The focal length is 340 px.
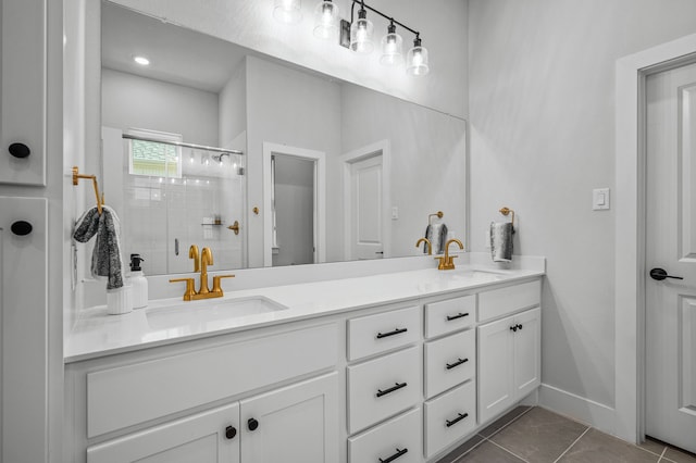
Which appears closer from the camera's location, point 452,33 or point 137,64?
point 137,64

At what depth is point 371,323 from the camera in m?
1.24

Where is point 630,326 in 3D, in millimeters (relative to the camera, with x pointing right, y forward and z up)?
(1464, 1741, -494)

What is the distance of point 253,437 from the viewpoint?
974 mm

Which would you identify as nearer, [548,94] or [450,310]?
[450,310]

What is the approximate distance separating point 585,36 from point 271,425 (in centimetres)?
248

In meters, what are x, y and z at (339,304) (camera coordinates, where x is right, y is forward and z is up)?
(-0.03, 1.20, -0.26)

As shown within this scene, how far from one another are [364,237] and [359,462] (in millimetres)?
1083

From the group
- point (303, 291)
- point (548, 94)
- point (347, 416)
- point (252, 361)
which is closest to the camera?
point (252, 361)

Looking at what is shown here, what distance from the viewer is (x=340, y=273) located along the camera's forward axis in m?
1.82

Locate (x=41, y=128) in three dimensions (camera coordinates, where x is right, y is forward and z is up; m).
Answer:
(-0.63, 0.69, 0.21)

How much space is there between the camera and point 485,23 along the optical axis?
7.82 ft

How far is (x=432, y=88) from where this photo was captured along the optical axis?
2.29 m

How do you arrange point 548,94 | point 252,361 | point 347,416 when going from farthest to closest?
point 548,94
point 347,416
point 252,361

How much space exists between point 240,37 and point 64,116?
3.31ft

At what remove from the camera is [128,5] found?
1270 millimetres

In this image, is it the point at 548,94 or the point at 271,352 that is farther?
the point at 548,94

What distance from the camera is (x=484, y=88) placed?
2.41 meters

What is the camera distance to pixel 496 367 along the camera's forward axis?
1.74 meters

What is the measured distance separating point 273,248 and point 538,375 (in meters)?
1.79

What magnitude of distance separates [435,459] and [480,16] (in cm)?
279

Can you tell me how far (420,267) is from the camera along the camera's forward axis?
2.21m

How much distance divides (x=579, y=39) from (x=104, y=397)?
267cm
